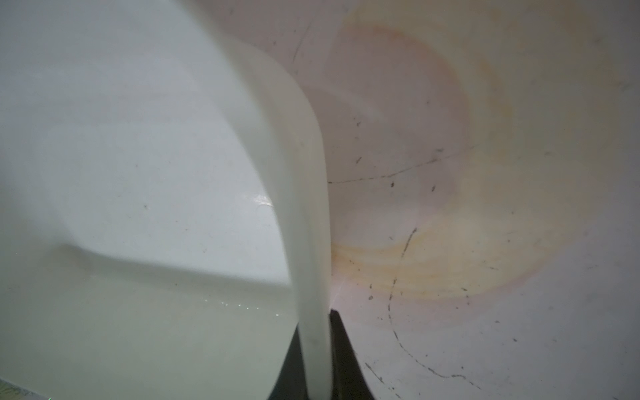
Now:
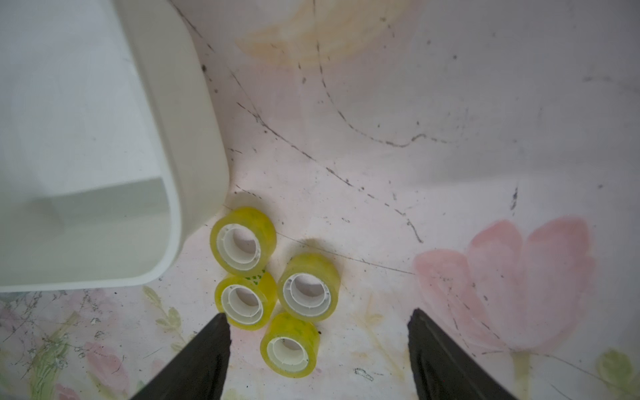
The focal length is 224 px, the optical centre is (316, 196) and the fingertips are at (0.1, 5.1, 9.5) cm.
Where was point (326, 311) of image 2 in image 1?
out of view
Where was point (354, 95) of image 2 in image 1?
[413, 327]
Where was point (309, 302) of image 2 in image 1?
out of view
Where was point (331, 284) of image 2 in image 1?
out of view
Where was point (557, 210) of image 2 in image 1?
out of view
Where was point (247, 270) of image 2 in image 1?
out of view
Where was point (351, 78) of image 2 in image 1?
[415, 315]
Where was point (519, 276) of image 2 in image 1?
out of view
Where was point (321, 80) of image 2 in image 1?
[387, 304]
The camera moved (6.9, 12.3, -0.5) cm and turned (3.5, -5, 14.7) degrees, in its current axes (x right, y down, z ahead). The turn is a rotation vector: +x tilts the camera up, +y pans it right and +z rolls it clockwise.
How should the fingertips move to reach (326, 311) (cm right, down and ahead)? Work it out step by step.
Match in image 1: out of view, so can't triangulate
Estimated depth ≈ 16.5 cm
Right of the camera ≈ 0.7 cm
Down from the camera ≈ 7.9 cm
From the fingertips = (right, down, depth) - fingertips = (0.7, 7.9, 16.5) - (0.1, 5.1, 9.5) = (0.6, 2.8, 7.0) cm
Between the fingers? no
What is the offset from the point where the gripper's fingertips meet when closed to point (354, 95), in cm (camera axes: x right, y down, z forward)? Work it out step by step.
Match in image 1: (413, 327)
Lens distortion: small
Without the rotation = (413, 327) rotated by (-3.5, 5, -14.7) degrees = (476, 319)
Parallax in y = 319 - 95 = 224 px
Pixels from centre = 319 - 196 = 123 px
Depth = (focal length · move down - pixels from centre · move ahead) / parallax = (224 · 12.3 - 123 · (-0.5)) / 224 = (2755.2 - (-61.5)) / 224 = 2816.7 / 224 = 12.6 cm
Right of the camera ≈ 2.1 cm
Down from the camera ≈ -5.3 cm
From the fingertips = (right, down, depth) - fingertips = (2.1, -5.3, 12.6) - (0.1, 5.1, 9.5) = (2.0, -10.4, 3.1) cm
Between the fingers? no
